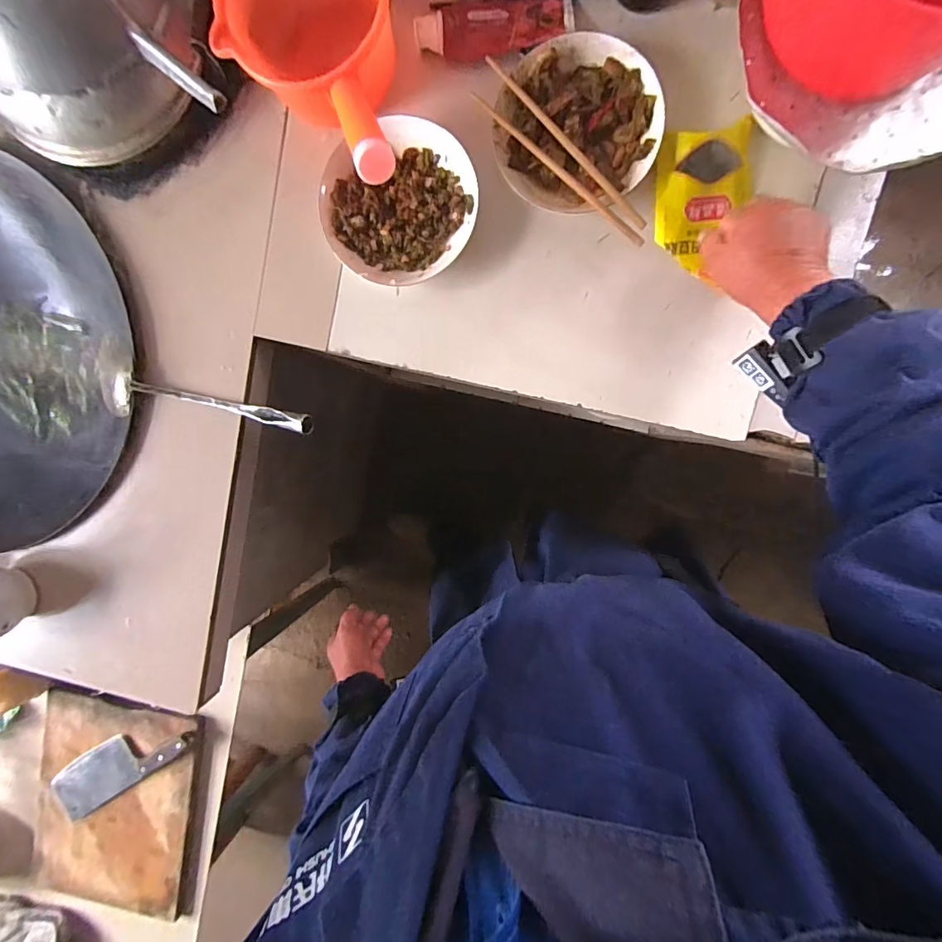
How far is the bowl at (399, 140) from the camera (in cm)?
51.5
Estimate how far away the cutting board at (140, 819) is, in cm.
83.4
